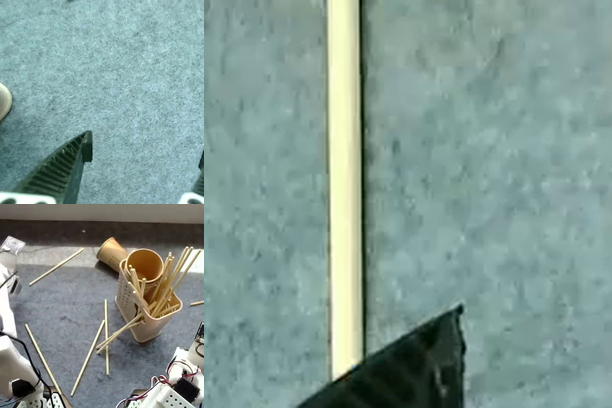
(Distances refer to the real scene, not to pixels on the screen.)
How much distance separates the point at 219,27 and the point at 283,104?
19mm

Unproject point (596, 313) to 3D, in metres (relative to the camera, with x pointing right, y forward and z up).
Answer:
(0.031, 0.153, -0.018)

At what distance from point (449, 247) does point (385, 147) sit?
2.1 cm

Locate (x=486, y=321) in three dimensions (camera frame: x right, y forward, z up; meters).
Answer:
(0.014, 0.161, -0.020)

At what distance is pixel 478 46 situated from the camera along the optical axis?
157 mm

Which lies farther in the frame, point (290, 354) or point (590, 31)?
point (290, 354)

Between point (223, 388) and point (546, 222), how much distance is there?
71mm

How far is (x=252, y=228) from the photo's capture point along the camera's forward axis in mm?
176

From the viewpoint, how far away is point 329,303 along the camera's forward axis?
0.173m

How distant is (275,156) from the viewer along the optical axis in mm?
173

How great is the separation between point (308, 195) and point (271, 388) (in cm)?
3.7

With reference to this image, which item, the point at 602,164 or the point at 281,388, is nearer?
the point at 602,164

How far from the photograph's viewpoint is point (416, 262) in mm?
165

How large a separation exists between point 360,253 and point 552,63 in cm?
4.8

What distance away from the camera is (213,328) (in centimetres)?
18.2

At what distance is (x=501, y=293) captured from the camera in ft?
0.524

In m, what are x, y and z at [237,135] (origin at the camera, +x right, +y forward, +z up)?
(-0.031, 0.176, 0.012)

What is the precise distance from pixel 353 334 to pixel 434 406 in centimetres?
4.8

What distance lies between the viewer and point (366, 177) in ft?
0.549

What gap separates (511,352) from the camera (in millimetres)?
160
